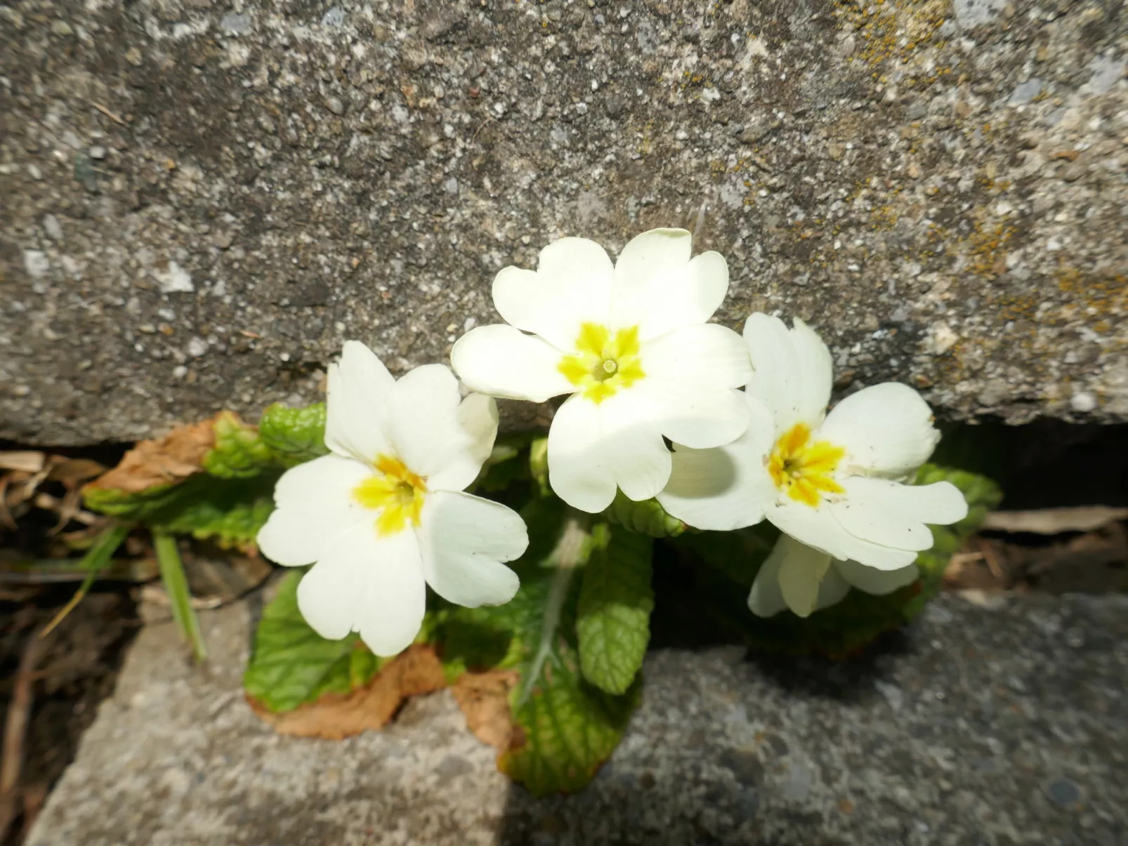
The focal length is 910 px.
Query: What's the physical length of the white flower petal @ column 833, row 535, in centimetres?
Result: 1.4 cm
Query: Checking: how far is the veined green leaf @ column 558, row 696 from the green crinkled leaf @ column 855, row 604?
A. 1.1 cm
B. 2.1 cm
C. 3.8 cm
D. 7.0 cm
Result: C
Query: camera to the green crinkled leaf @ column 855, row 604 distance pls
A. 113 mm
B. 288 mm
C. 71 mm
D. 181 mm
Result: A
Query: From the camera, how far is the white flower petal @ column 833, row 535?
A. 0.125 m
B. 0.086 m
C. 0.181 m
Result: B
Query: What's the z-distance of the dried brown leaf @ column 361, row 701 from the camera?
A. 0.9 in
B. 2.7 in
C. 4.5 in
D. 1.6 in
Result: C
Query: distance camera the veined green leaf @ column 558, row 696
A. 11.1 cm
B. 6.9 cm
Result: A
